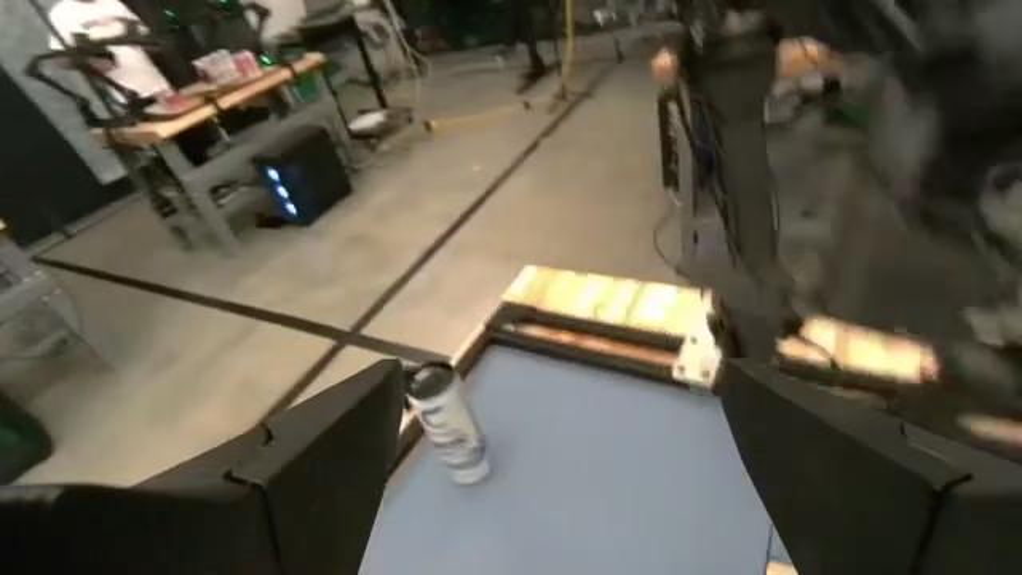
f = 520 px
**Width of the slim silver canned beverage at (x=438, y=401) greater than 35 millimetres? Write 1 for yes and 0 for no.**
1

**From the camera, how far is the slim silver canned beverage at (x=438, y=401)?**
Its depth is about 52.2 centimetres.

